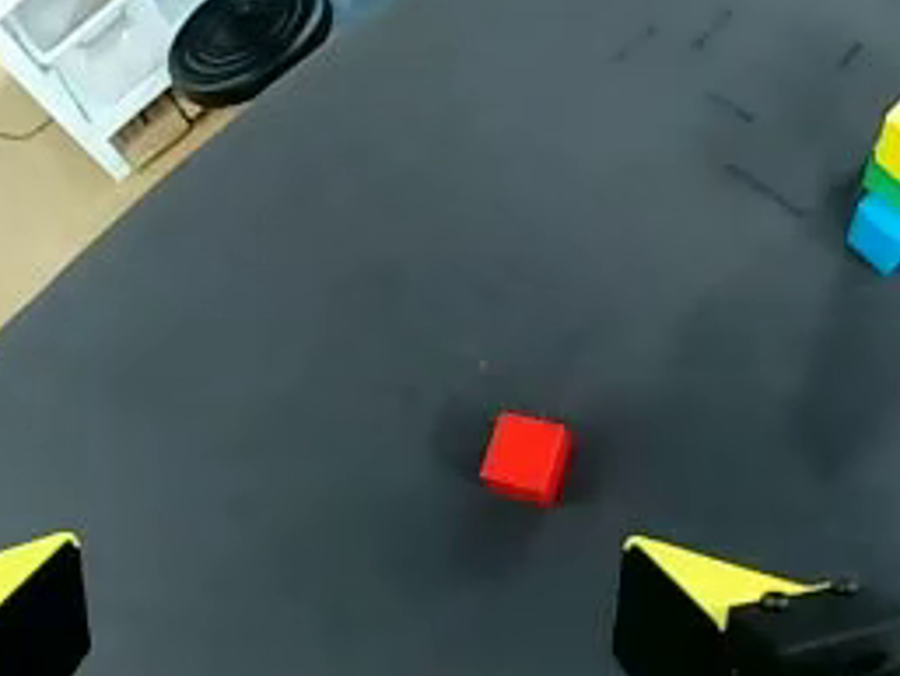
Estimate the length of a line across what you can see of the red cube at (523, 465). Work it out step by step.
True size ≈ 3.6 cm
Edge pixels: (515, 498), (537, 417)
Size in pixels = sqrt((537 - 515)^2 + (498 - 417)^2) = 84 px
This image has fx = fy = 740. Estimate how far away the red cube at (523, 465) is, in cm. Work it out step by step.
Depth = focal length * true size / size in pixels = 740 * 3.6 / 84 = 31.7 cm
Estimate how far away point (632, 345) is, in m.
0.335
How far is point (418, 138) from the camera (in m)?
0.447
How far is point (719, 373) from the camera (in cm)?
31.1
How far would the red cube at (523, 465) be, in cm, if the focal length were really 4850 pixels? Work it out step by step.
Depth = focal length * true size / size in pixels = 4850 * 3.6 / 84 = 207.9 cm
